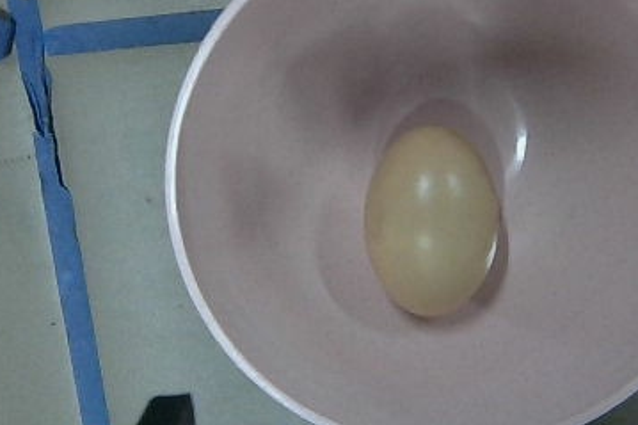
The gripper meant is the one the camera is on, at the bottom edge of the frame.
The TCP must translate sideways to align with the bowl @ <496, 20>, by 1.0 inches to the right.
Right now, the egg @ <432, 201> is 3.7 inches from the gripper tips.
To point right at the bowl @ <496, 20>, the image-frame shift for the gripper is up.
